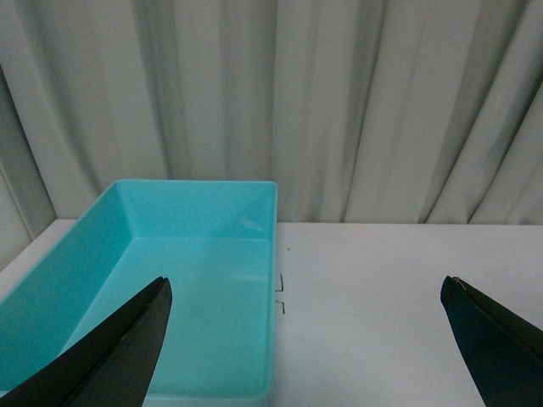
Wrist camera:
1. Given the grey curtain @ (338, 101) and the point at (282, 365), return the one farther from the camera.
the grey curtain @ (338, 101)
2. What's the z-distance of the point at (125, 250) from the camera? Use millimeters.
approximately 516 mm
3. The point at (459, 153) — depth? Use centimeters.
approximately 52.7 cm
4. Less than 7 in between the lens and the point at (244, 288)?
no
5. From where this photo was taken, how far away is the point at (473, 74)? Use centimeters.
approximately 45.8 cm
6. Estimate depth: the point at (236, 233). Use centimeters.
approximately 53.7 cm
